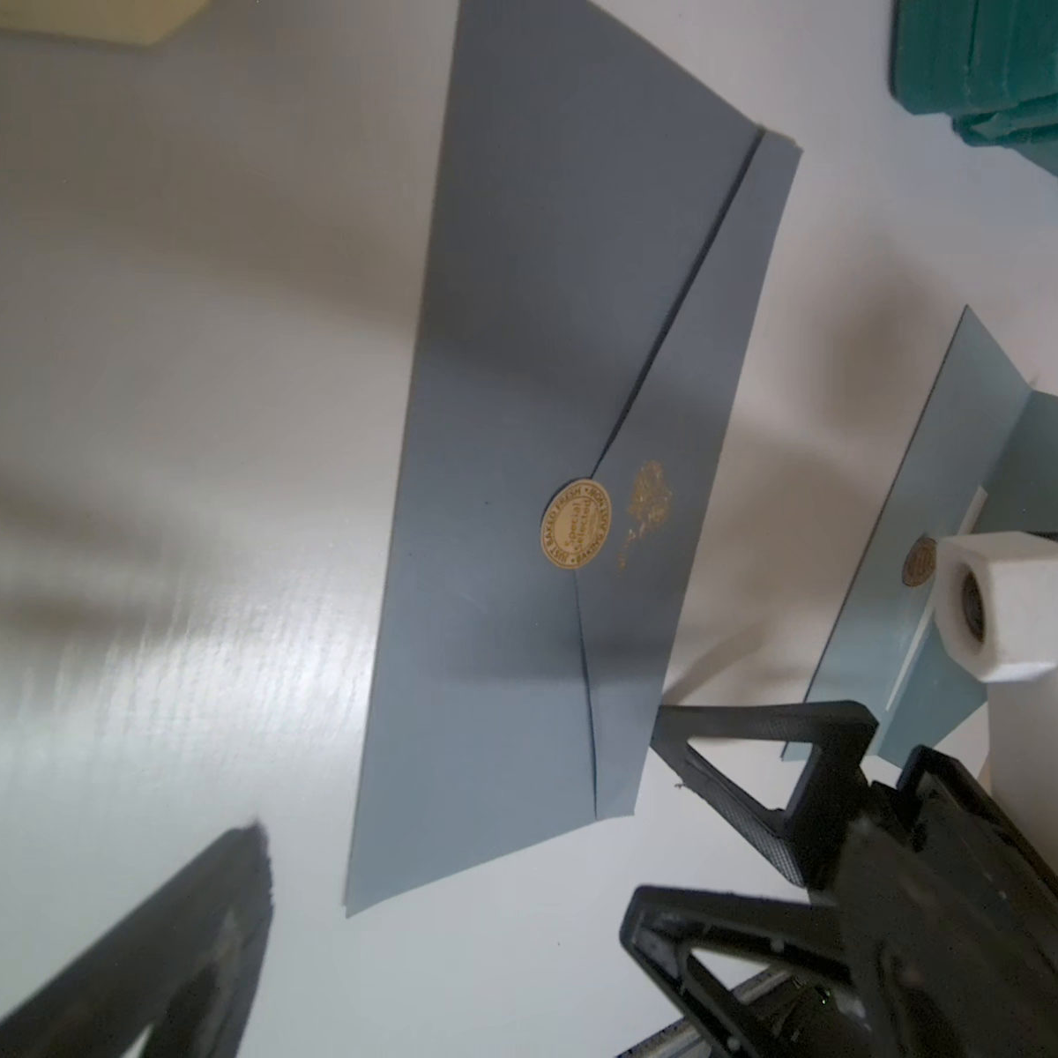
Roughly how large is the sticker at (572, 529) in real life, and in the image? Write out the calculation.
Actual span ~ 2.5 cm
Opposite edges: (552, 561), (601, 486)
Apparent span = sqrt((601 - 552)**2 + (561 - 486)**2) = 90 px
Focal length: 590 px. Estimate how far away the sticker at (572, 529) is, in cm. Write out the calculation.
Depth = focal length * actual span / apparent span = 590 * 2.5 / 90 = 16.4 cm
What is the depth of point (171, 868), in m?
0.135
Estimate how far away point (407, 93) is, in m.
0.115
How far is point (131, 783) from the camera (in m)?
0.124
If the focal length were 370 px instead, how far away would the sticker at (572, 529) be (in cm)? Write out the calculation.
Depth = focal length * actual span / apparent span = 370 * 2.5 / 90 = 10.3 cm
